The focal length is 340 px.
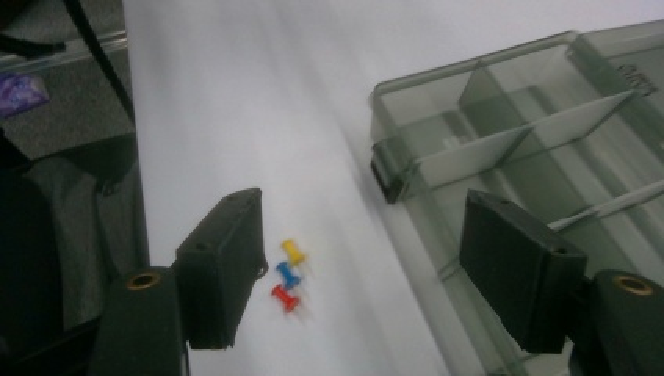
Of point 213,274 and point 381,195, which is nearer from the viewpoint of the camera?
point 213,274

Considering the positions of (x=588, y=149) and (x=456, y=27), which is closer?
(x=588, y=149)

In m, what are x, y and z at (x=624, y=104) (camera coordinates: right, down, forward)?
(0.156, -0.045, 0.181)

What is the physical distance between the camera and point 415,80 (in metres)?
0.184

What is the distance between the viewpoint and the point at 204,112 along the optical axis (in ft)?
0.737

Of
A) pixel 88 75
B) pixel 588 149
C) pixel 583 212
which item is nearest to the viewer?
pixel 583 212

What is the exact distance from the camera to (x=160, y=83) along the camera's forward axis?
0.774 ft

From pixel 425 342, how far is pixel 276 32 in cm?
23.0

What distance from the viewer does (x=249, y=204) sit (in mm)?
89

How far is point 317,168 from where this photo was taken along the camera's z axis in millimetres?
205

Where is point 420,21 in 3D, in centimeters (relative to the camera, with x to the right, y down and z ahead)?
(6.8, -12.7, 25.9)

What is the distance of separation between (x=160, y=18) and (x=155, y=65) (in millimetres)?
49

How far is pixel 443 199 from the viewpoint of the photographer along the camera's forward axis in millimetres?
194

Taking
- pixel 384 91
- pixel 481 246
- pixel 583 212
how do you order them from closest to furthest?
pixel 481 246 → pixel 583 212 → pixel 384 91

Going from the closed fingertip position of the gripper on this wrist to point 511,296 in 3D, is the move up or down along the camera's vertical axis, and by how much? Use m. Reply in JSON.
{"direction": "down", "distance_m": 0.018}

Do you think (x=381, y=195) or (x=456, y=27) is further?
(x=456, y=27)

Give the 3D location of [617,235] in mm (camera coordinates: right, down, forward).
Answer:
(156, 26, 184)

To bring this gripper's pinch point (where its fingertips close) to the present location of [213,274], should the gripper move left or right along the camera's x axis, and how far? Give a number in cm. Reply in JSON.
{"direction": "left", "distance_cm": 3.2}

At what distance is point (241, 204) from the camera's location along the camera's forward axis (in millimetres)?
88

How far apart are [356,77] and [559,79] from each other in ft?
0.431

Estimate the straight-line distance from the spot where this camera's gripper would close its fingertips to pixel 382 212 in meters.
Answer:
0.083

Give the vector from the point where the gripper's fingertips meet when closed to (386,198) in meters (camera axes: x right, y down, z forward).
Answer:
(0.021, -0.001, 0.075)

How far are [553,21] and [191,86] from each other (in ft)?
0.899

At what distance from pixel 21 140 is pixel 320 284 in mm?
1171

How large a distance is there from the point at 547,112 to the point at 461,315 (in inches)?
5.86

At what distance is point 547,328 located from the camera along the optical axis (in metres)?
0.069

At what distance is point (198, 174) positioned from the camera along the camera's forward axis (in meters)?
0.205
